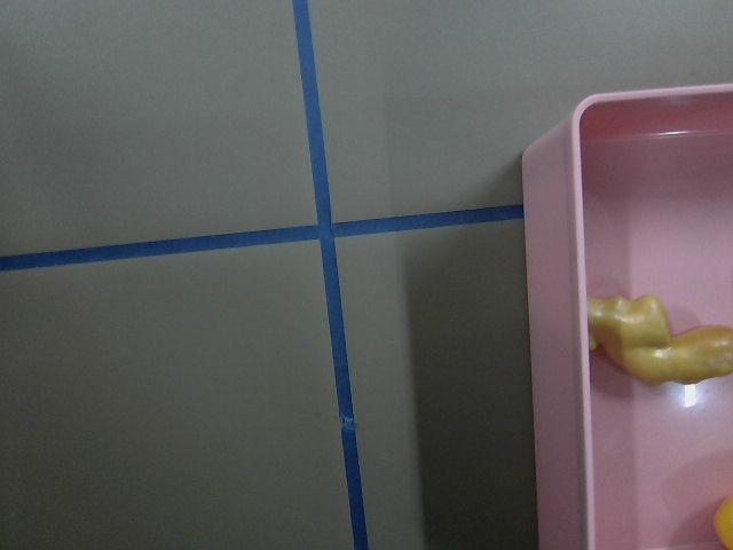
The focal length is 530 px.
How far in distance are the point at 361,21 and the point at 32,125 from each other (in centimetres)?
22.1

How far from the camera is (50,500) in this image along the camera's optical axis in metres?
0.367

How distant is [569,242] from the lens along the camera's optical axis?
27.2 cm

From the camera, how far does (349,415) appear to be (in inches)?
14.60

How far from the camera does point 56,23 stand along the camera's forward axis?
1.096 ft

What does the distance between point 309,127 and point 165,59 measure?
10.1 centimetres

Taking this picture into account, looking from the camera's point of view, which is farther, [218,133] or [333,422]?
[333,422]

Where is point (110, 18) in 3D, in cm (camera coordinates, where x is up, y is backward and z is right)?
(16.4, -33.6, -16.2)

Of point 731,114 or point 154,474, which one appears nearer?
point 731,114

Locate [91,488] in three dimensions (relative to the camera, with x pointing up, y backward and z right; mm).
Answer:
(-146, -367, -191)

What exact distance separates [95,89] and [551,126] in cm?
29.8

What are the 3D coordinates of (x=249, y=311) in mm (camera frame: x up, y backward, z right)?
(-22, -360, -80)

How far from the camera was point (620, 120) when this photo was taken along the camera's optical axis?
0.314 metres

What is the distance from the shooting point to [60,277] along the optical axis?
0.351 metres

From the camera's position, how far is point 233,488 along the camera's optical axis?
373mm

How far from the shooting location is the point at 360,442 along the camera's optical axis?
373 millimetres

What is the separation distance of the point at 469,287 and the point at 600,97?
0.488 ft

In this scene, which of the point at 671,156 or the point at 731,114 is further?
the point at 671,156

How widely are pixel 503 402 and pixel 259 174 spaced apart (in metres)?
0.229

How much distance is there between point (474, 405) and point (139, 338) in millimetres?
234

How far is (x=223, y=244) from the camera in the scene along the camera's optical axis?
0.354 m
